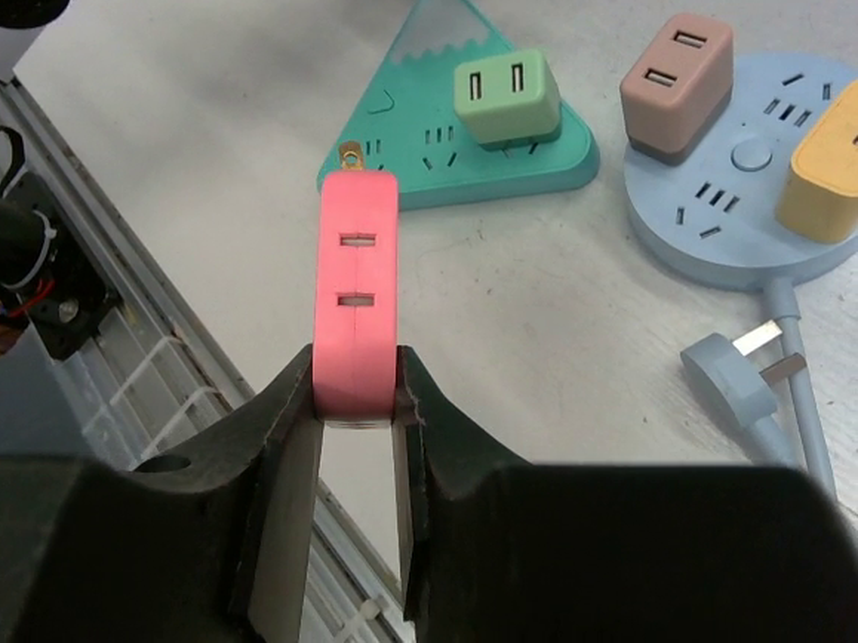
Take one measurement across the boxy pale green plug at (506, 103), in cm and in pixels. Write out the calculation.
True size ≈ 3.8 cm
Opposite edges: (500, 56), (512, 139)
Apparent size = √((512 − 500)² + (139 − 56)²) = 84 px
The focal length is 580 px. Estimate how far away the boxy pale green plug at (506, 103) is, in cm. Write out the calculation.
Distance = focal length × true size / apparent size = 580 × 3.8 / 84 = 26.2 cm
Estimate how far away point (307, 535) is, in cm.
9.9
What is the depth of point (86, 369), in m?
0.422
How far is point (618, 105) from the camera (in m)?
0.301
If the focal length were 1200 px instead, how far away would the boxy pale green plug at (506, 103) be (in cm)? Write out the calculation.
Distance = focal length × true size / apparent size = 1200 × 3.8 / 84 = 54.3 cm
